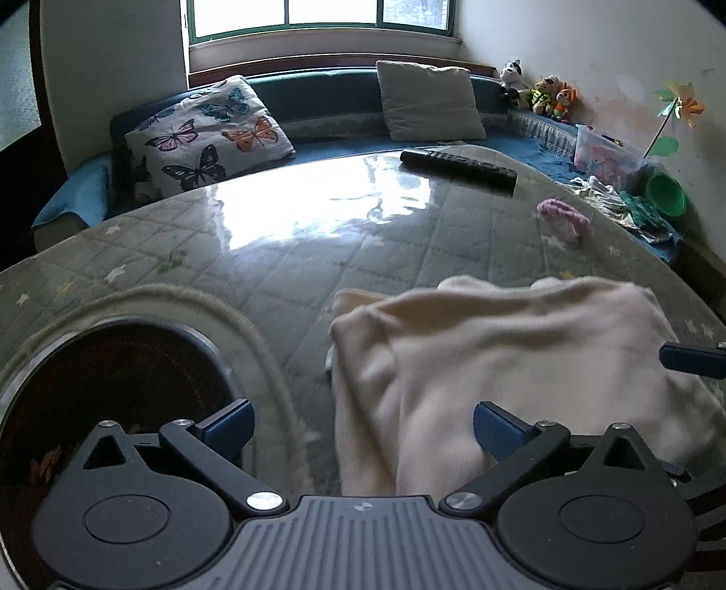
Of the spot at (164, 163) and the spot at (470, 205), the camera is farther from the spot at (164, 163).
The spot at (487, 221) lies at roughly 0.34 m from the camera.
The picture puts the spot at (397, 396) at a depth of 0.16 m.
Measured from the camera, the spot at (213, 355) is 0.20 m away.
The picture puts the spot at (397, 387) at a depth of 0.16 m.
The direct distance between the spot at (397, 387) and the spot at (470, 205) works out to 0.27 m.
